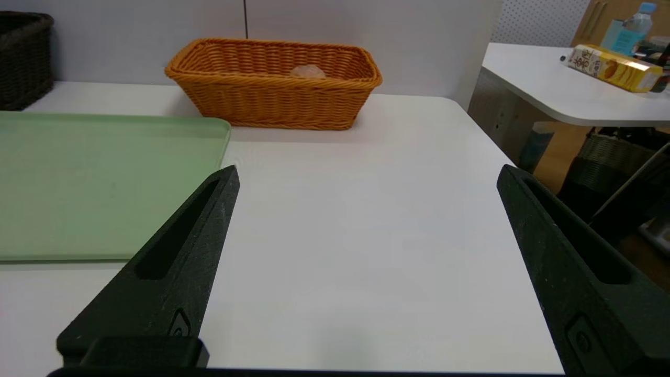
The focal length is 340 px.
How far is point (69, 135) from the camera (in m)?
0.445
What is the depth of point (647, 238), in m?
1.480
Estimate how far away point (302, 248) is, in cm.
32.0
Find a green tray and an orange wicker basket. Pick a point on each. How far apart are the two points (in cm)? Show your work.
Green tray: pixel (101, 172), depth ~ 38.8 cm
Orange wicker basket: pixel (273, 98), depth ~ 47.0 cm
Gap across the image ~ 21.2 cm
Depth gap = 47.0 - 38.8 = 8.2 cm
Straight-line distance = sqrt(gap across the image**2 + depth gap**2) = sqrt(21.2**2 + 8.2**2) = 22.7 cm
